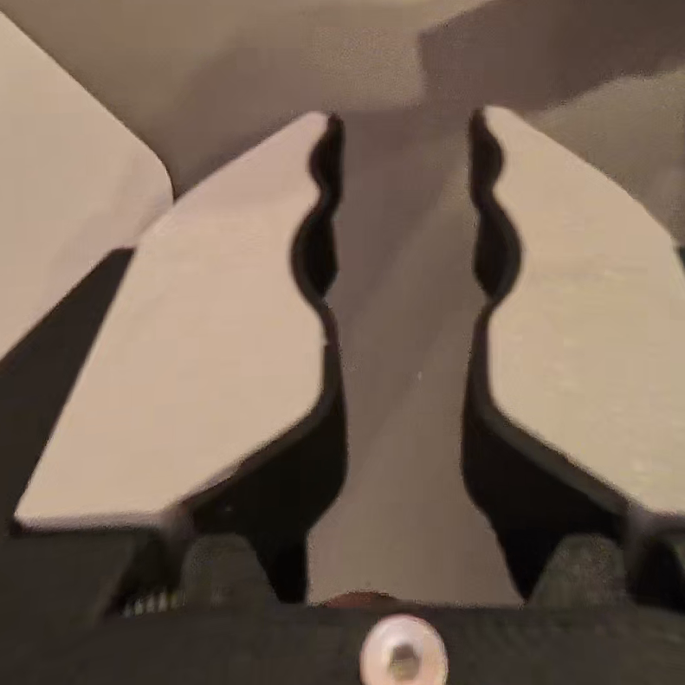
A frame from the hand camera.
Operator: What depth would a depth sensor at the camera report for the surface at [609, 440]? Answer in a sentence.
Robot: The surface at [609, 440] appears at a camera distance of 7.0 centimeters.
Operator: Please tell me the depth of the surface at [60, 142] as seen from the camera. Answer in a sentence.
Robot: The range from the camera to the surface at [60, 142] is 27.4 centimeters.
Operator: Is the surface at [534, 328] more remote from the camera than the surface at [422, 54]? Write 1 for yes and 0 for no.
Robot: 0
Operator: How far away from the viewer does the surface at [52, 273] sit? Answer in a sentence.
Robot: The picture puts the surface at [52, 273] at a depth of 26.8 centimeters.
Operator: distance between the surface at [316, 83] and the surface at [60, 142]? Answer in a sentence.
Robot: The distance separating the surface at [316, 83] and the surface at [60, 142] is roughly 10.5 centimeters.
